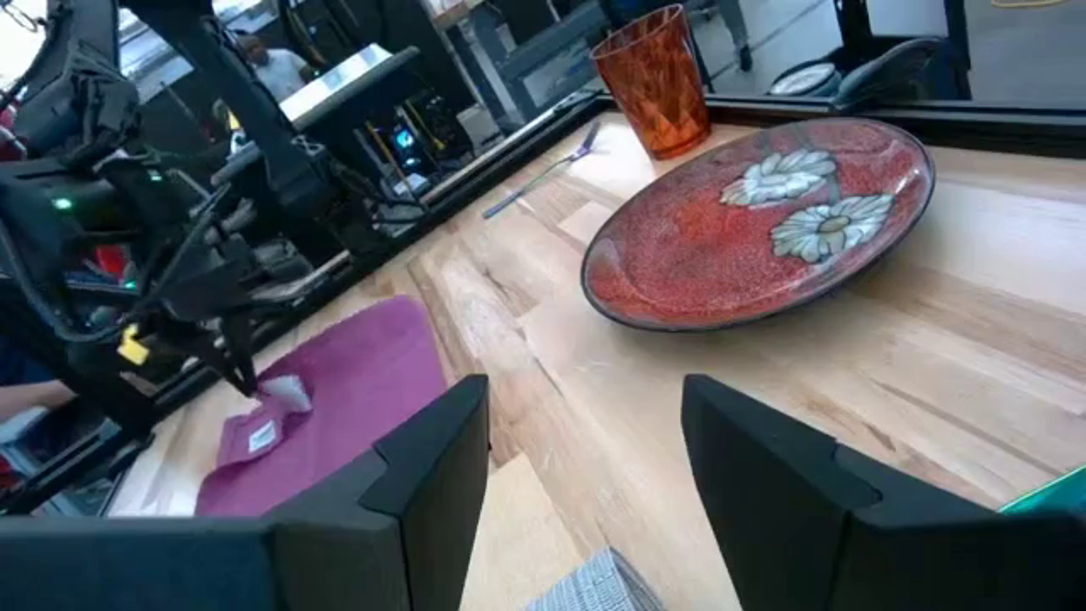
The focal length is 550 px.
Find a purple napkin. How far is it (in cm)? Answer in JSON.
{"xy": [367, 365], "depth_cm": 51.6}
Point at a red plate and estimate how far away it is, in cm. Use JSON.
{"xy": [752, 229], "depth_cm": 35.9}
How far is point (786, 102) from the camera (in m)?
0.479
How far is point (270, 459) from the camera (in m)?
0.467
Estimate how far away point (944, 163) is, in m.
0.328
